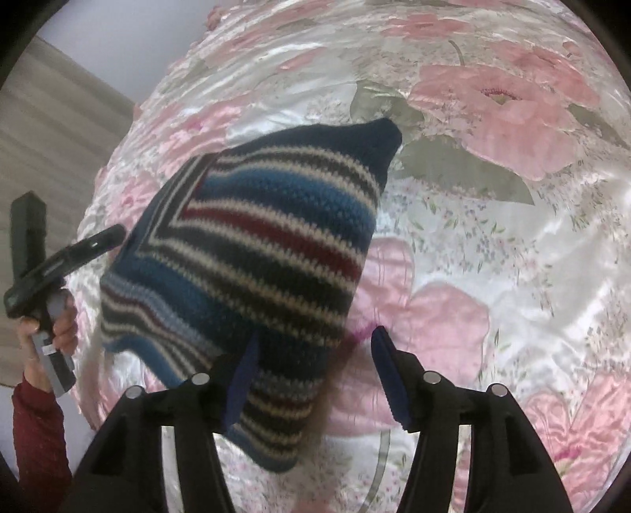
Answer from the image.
[request] Looking at this photo, is pixel column 350, row 167 farther from the camera than pixel column 398, row 268?
[reply] No
[request] At what distance from the camera does the garment at column 252, row 253 appear? (Unit: cm)
[reply] 14.3 cm
[request] does the camera sit more than 8 cm from pixel column 300, row 446
[reply] Yes
[request] ok so pixel column 256, row 120 and pixel column 508, row 307, which one is further away from the camera in this shot
[reply] Pixel column 256, row 120
[request] Pixel column 392, row 228 — depth? (Unit: cm)
[reply] 19.4 cm
